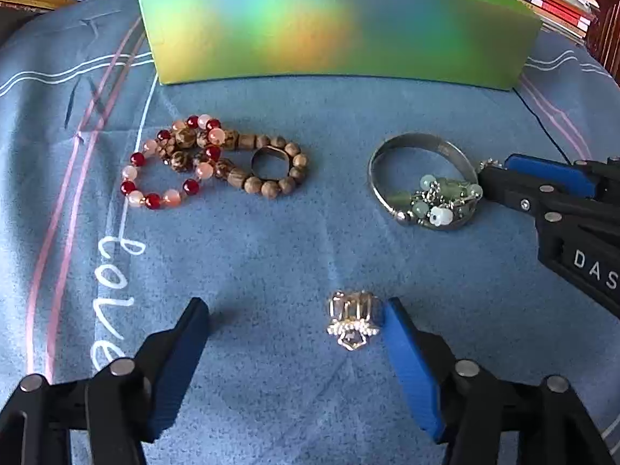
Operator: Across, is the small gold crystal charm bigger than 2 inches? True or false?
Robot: false
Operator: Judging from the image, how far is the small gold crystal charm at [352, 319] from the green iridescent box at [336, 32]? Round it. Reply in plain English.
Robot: Roughly 6 inches.
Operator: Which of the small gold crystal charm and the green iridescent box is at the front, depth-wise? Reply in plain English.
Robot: The small gold crystal charm.
